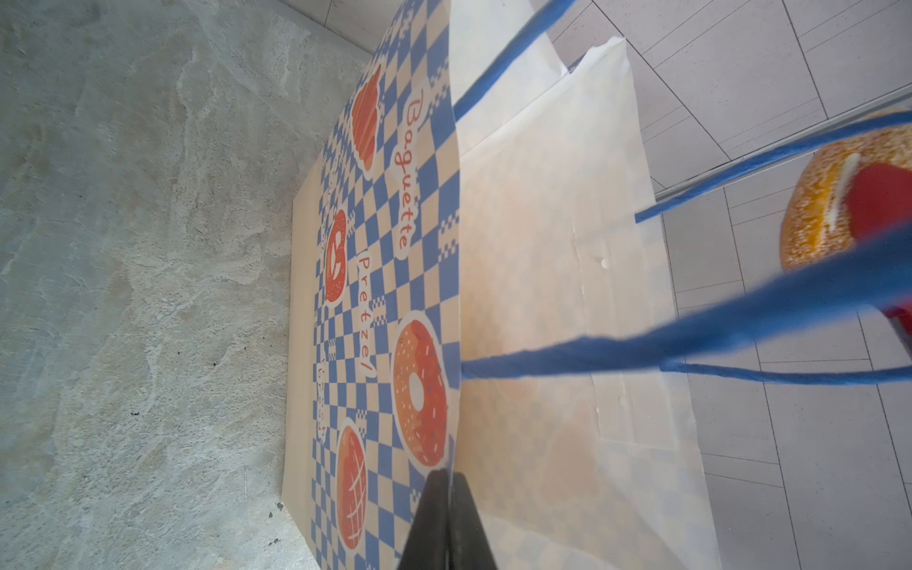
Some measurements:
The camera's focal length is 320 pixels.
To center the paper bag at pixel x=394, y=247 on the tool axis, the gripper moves 0.7 in left and 1.8 in up.
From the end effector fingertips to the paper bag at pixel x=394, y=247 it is 3.0 in.
